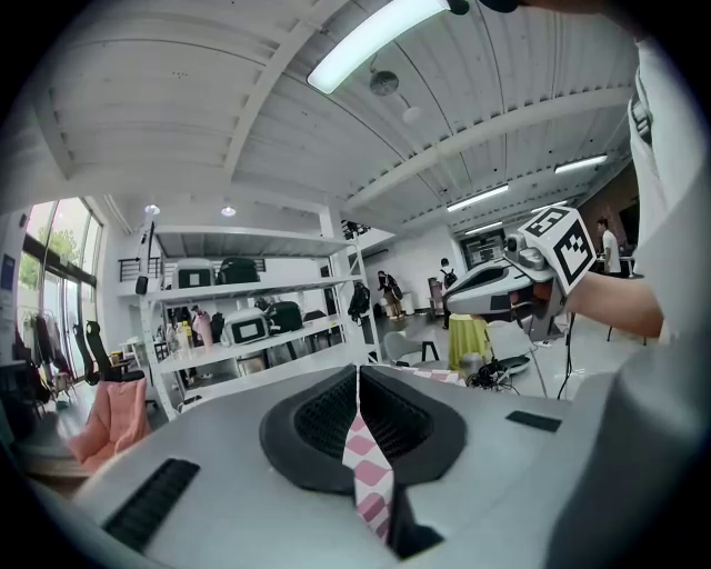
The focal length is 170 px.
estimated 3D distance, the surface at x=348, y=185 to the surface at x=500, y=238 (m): 5.78
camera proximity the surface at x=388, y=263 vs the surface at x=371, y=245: surface at x=371, y=245
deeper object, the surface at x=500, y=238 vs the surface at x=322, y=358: surface at x=500, y=238
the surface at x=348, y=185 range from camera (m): 2.39
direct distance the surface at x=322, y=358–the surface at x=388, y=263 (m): 4.39
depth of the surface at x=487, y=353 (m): 1.61
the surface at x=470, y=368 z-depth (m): 1.78
